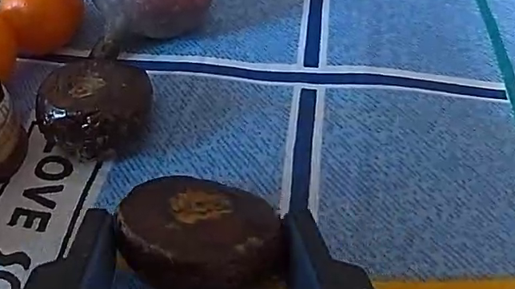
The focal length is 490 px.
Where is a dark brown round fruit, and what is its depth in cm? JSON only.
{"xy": [199, 239], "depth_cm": 10.6}
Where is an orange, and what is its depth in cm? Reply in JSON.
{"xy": [39, 5], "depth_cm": 18.0}
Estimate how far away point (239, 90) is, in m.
0.172
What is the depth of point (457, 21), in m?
0.187
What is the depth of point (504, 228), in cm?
11.7
